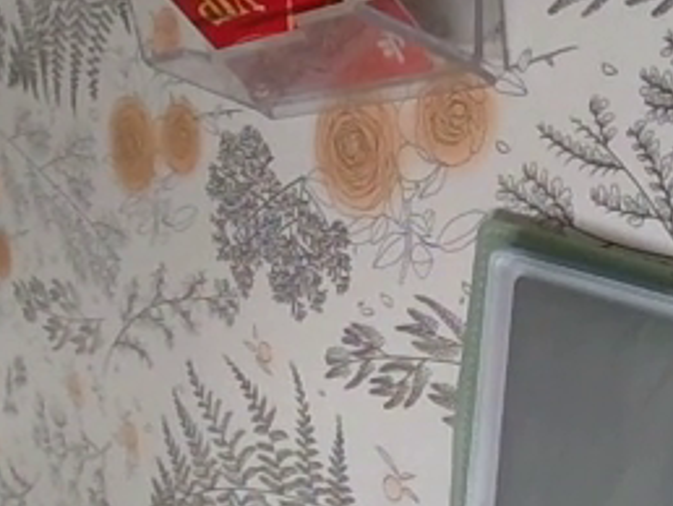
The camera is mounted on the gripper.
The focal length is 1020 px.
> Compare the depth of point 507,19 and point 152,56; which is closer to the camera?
point 507,19
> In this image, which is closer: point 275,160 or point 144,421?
point 275,160
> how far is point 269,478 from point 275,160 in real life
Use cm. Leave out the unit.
11
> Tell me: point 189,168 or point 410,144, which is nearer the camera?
point 410,144
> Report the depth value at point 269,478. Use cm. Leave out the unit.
37
